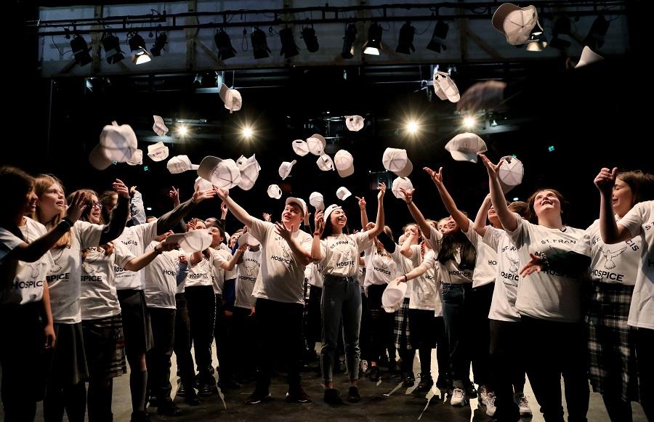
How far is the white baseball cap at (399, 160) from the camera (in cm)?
419.1
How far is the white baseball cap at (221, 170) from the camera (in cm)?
343.8
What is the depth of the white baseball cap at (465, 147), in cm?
331.6
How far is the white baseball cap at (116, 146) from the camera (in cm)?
256.8
